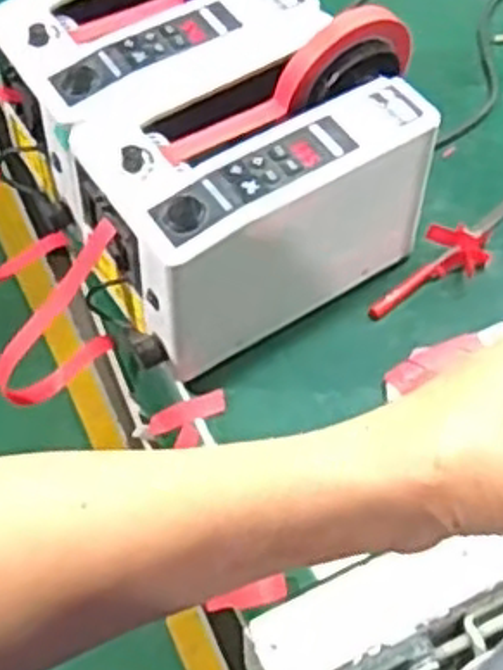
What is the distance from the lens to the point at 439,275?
2.402ft

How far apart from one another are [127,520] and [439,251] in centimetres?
49.3

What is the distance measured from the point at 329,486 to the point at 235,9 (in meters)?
0.48

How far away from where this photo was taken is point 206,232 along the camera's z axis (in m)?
0.58

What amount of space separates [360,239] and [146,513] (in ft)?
1.40

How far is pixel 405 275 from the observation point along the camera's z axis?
0.73 m

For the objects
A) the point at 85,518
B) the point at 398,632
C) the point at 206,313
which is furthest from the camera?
the point at 206,313

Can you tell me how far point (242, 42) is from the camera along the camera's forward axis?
669 mm

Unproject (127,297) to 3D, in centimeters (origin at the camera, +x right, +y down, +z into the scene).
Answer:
(-8.7, -2.6, 69.0)

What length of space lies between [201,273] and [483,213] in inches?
9.91

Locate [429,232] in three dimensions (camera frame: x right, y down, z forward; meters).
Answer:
(0.133, -0.078, 0.739)

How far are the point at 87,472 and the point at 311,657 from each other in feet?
1.10

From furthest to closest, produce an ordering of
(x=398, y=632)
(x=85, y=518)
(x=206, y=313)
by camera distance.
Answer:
1. (x=206, y=313)
2. (x=398, y=632)
3. (x=85, y=518)

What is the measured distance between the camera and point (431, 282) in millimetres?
730

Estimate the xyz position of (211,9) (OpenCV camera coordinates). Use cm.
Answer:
(-2.8, -23.3, 68.7)

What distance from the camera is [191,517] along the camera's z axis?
0.29m

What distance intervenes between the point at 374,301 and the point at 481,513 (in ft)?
1.43

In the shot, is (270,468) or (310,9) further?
(310,9)

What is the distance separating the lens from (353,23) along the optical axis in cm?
64.2

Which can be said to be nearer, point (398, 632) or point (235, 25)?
point (398, 632)

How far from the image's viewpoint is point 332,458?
296 mm

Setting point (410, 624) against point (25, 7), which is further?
point (25, 7)

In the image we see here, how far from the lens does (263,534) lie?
11.62 inches
